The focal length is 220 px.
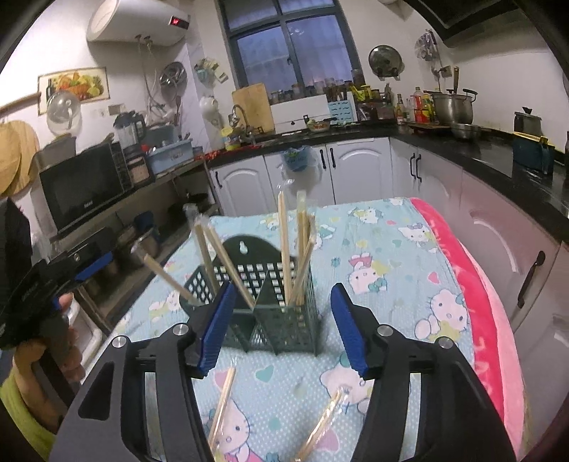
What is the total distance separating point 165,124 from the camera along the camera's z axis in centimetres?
125.6

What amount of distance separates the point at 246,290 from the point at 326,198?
1.22 meters

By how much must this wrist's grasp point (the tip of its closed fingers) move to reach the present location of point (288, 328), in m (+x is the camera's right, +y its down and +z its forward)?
(0.006, 0.081, 0.123)

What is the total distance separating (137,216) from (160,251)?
28.8 cm

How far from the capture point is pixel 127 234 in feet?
3.00

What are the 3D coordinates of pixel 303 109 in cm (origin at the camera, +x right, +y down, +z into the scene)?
(17.2, -105.1, 163.0)

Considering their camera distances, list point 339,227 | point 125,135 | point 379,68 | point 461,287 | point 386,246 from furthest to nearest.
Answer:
point 379,68 > point 125,135 > point 339,227 > point 386,246 > point 461,287

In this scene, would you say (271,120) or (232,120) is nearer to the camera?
(232,120)

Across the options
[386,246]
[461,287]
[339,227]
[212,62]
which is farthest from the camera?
[212,62]

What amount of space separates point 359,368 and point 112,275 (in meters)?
1.24

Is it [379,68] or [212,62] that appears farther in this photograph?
[212,62]

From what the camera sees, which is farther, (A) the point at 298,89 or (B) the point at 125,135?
(A) the point at 298,89

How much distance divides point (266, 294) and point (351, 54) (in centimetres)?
204.1

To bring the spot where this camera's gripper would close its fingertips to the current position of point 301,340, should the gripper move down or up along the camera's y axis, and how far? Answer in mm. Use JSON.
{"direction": "down", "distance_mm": 105}

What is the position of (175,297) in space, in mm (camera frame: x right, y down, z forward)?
(-251, 149, 451)

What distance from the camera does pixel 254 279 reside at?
31.2 cm

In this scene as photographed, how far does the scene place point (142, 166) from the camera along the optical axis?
36.11 inches

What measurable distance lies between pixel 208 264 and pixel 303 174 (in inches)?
46.63

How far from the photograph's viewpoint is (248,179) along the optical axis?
1.46m

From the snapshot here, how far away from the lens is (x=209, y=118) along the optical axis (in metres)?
1.62

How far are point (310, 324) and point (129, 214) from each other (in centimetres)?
140.2

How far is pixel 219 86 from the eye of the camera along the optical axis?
1.62m

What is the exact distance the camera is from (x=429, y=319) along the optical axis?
254 millimetres

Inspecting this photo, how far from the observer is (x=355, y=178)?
4.304 ft

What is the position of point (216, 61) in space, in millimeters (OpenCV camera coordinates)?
(-618, -1599, 1481)

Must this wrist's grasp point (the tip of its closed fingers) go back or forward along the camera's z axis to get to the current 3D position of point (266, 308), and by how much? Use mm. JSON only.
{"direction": "forward", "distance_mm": 106}

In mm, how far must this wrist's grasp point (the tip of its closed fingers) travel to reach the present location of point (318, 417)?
191
